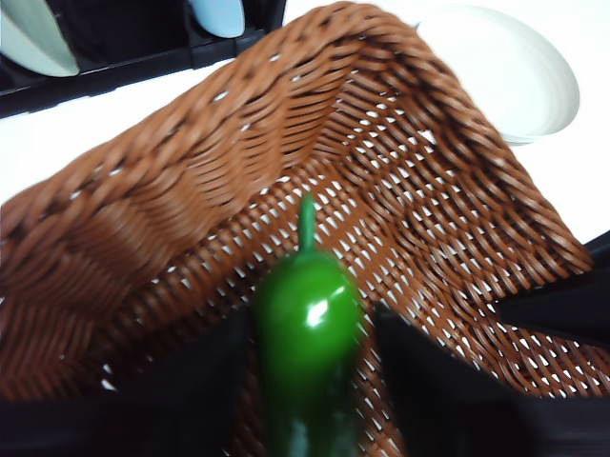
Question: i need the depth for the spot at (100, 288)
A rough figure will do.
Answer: Roughly 20 cm.

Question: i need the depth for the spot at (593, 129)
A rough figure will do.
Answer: Roughly 52 cm.

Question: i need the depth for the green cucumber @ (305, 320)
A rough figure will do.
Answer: Roughly 12 cm.

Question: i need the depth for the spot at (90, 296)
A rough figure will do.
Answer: Roughly 20 cm.

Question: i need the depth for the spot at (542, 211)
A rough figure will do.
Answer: Roughly 19 cm.

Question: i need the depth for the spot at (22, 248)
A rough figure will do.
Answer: Roughly 14 cm.

